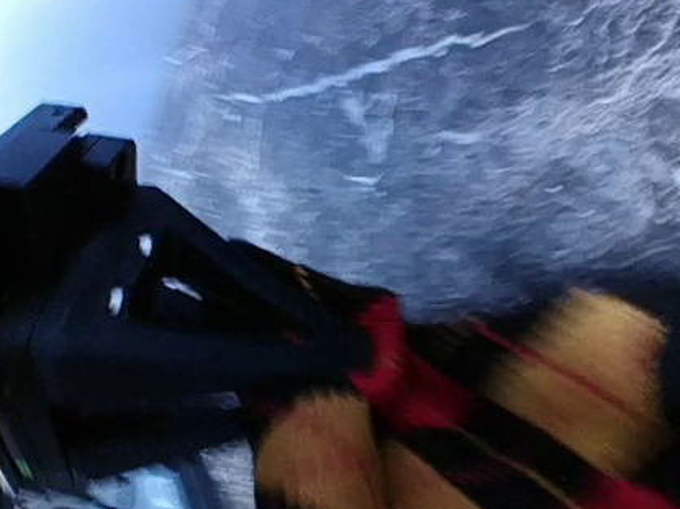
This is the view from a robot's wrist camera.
hey which is further back, the spot at pixel 251,490 or the spot at pixel 428,292
The spot at pixel 251,490
hey which is further back, the spot at pixel 351,357 or the spot at pixel 305,496
The spot at pixel 351,357
hey which is further back, the spot at pixel 623,254 or the spot at pixel 390,413
The spot at pixel 390,413
Report the point-to-point distance between the spot at pixel 351,357 and the spot at pixel 623,254.
6.6 cm
What's the depth of the spot at pixel 136,378 in this frame?
11.8 cm
Any idea how far the spot at pixel 251,490 is from the spot at pixel 390,413?
13.7 cm
